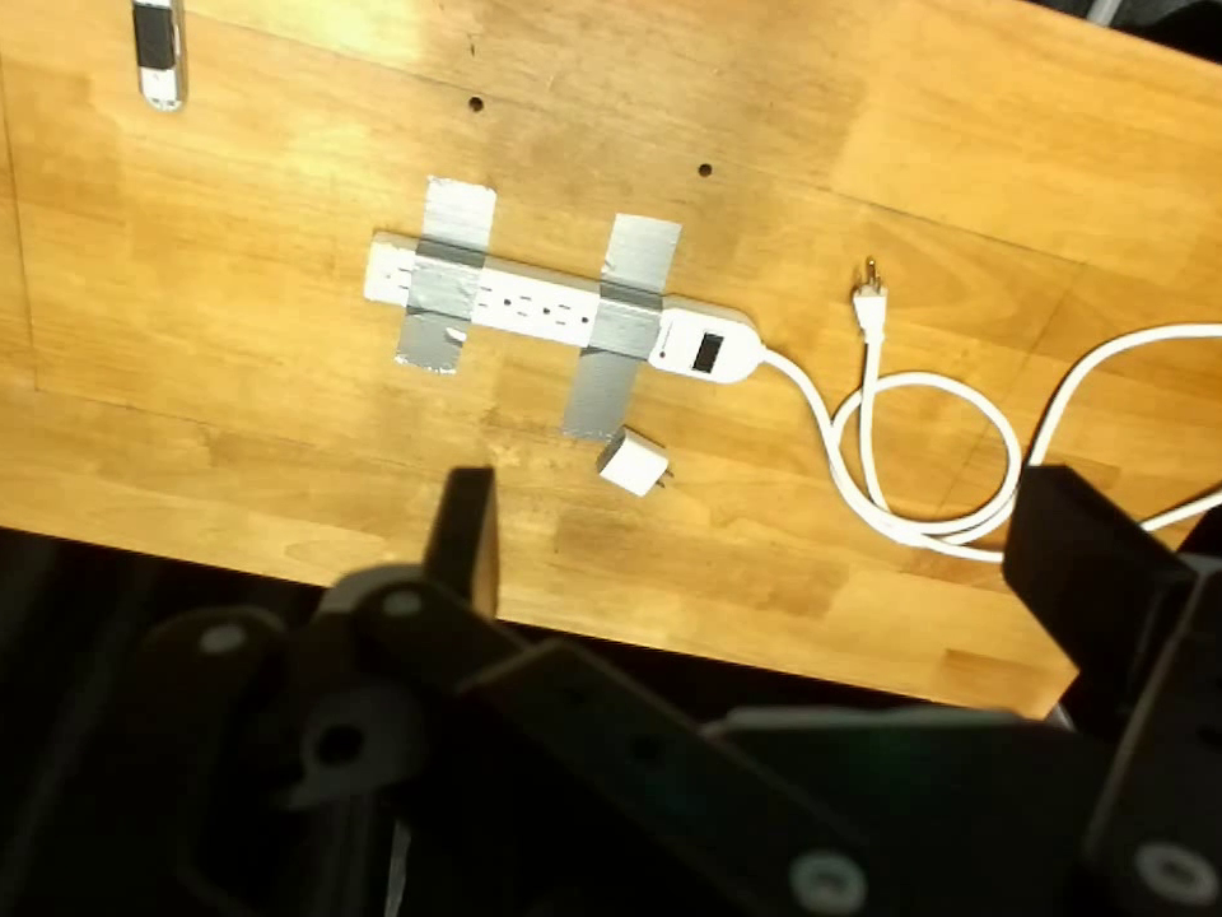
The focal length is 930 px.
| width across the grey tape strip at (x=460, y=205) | 4.8 centimeters |
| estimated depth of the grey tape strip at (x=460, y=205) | 66.7 centimeters |
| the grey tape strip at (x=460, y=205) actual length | 14.3 centimeters |
